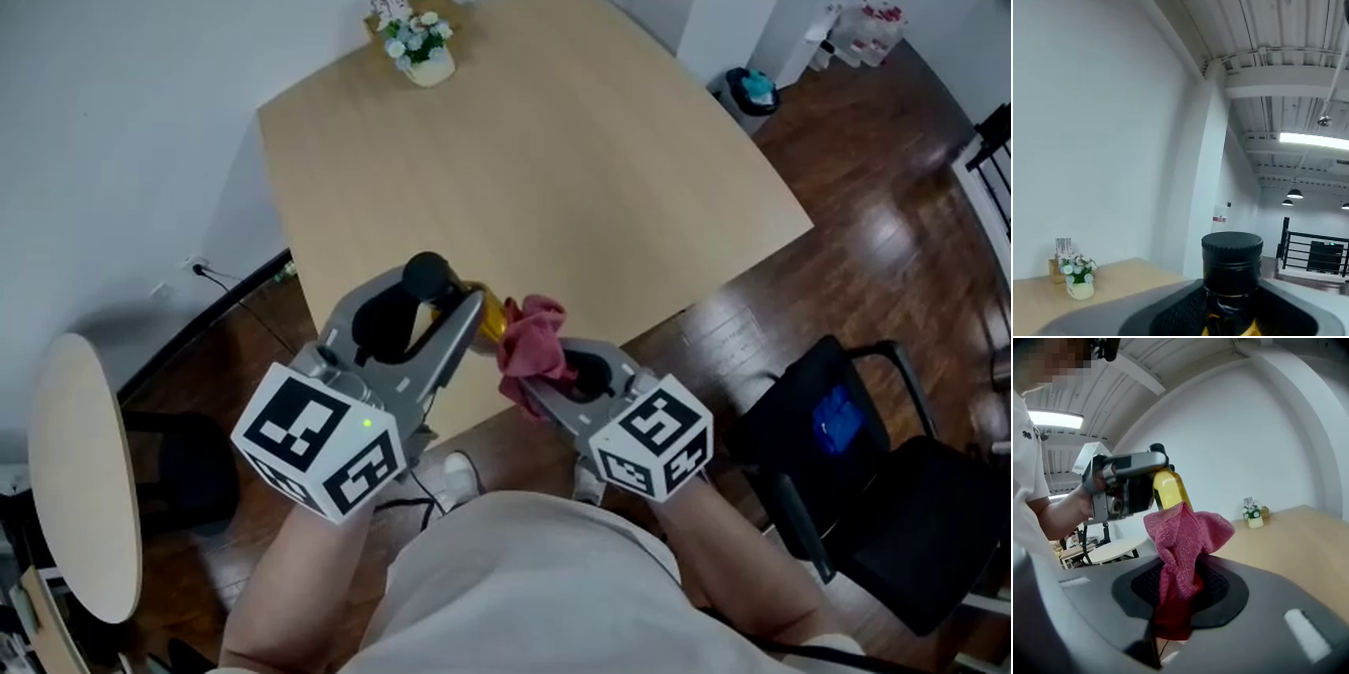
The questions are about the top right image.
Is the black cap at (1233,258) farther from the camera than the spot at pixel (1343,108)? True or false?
False.
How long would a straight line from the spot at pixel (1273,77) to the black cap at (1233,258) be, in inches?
They're about 80 in apart.
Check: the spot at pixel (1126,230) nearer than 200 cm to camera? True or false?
True.
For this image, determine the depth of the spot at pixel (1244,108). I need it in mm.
Around 2470 mm.
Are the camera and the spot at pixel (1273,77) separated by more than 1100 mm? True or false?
True.
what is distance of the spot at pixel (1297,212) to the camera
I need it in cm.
The camera is 383 cm from the spot at pixel (1297,212).
